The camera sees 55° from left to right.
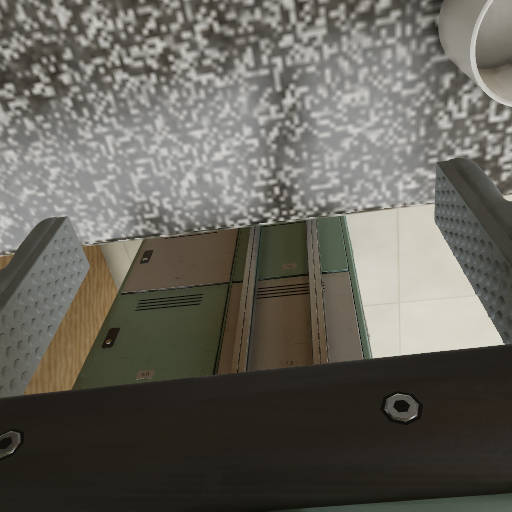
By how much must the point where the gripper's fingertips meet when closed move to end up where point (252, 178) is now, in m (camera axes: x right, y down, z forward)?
(-0.002, -0.063, 0.323)

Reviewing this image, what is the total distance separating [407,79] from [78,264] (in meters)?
0.355

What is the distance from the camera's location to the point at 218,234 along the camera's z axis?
1.294m

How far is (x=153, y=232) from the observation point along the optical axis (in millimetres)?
518

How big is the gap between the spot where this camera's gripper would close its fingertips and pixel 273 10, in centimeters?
30.4

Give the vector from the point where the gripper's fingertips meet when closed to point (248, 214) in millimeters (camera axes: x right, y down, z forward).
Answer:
(-6, -30, 346)

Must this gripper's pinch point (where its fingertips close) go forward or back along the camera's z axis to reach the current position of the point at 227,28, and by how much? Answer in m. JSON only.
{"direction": "forward", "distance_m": 0.251}

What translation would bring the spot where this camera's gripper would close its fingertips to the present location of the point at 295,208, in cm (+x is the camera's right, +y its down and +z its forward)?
(4.1, -3.6, 33.9)

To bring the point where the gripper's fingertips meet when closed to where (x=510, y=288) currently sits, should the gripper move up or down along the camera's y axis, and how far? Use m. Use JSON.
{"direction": "down", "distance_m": 0.018}

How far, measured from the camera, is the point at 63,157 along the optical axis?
0.475 meters

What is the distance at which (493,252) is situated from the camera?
10.5 centimetres

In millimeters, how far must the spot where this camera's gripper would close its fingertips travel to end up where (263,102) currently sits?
308

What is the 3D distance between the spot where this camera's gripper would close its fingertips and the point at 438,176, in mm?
56

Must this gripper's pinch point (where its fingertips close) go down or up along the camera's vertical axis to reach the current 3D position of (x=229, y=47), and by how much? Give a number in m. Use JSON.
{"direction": "up", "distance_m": 0.163}

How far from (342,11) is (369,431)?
402mm

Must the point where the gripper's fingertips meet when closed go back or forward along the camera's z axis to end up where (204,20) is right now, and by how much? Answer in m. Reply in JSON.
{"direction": "forward", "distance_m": 0.248}

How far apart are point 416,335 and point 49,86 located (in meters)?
1.636

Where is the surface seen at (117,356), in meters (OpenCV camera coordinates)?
(-0.270, 0.196, 0.959)

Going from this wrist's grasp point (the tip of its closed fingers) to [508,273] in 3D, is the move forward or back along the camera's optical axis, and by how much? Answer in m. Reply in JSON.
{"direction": "back", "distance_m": 0.054}

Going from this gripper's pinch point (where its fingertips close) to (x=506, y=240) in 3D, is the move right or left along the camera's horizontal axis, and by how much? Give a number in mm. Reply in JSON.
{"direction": "right", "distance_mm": 55}
